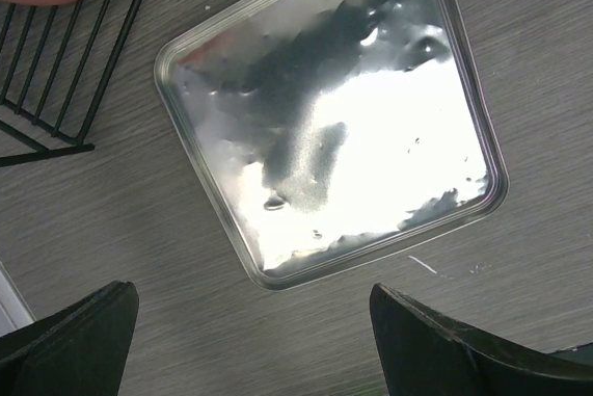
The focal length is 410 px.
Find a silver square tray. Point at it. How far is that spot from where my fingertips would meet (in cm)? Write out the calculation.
Where the fingertips would meet: pixel (252, 289), depth ~ 14.9 cm
Silver square tray: pixel (326, 107), depth ~ 26.7 cm
Ahead = object depth - fingertip depth = 26.7 - 14.9 = 11.8 cm
Right of the fingertips ~ 4.6 cm
Down from the fingertips ~ -10.4 cm
Total distance = sqrt(ahead**2 + right**2 + down**2) = sqrt(11.8**2 + 4.6**2 + (-10.4)**2) = 16.4 cm
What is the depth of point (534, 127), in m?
0.255
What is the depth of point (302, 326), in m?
0.320
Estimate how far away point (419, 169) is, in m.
0.271
